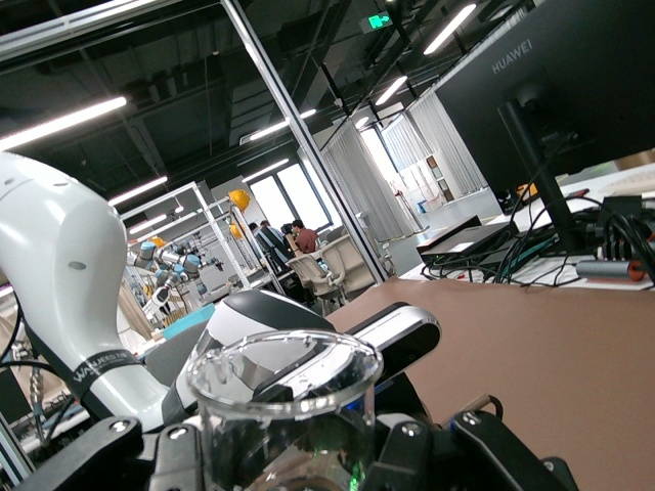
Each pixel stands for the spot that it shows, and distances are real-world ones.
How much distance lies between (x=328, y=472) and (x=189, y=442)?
4.0cm

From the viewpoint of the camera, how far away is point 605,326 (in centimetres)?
49.6

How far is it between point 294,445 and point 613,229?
698mm

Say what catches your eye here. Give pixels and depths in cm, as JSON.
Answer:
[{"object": "cup", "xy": [281, 410], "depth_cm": 9.3}]

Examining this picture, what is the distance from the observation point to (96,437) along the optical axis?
96mm

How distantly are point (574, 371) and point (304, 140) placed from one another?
1061 millimetres

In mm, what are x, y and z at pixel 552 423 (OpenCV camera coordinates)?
(222, 177, 392)

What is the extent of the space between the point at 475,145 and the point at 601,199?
0.344m

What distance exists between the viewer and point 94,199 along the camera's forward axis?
1.426ft

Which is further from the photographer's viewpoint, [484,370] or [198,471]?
[484,370]

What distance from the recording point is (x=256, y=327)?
0.985ft

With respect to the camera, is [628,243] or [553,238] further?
[553,238]

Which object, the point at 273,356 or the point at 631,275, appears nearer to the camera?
the point at 273,356

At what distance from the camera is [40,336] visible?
37.8 centimetres

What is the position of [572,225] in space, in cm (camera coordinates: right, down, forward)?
(48.3, -4.3, 78.2)

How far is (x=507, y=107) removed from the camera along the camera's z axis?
786mm

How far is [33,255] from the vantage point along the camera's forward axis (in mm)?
381

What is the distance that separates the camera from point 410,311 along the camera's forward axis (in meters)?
0.233
